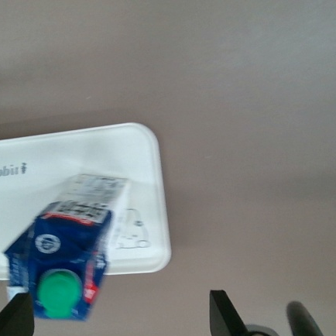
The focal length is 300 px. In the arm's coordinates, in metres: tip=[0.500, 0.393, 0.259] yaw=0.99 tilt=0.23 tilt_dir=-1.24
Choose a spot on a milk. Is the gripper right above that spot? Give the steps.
Milk: at (66, 252)
Going straight down, the gripper lands at: (158, 176)
Gap right in the image: about -0.061 m
Gap up in the image: about -0.017 m
Image right, in the arm's axes = (cos(yaw), sin(yaw)) = (cos(0.99), sin(0.99)) = (0.549, 0.836)
Image up, in the arm's axes = (-sin(yaw), cos(yaw)) = (-0.836, 0.549)
Move = gap right * image right + gap up * image up = -0.061 * (0.549, 0.836) + (-0.017) * (-0.836, 0.549) = (-0.019, -0.060) m
New position = tip + move = (0.500, 0.393) + (-0.019, -0.060) = (0.481, 0.333) m
Length of the move = sqrt((-0.019)^2 + (-0.060)^2) = 0.063 m
Lined up (within 0.02 m)? 0.063 >= 0.02, so no
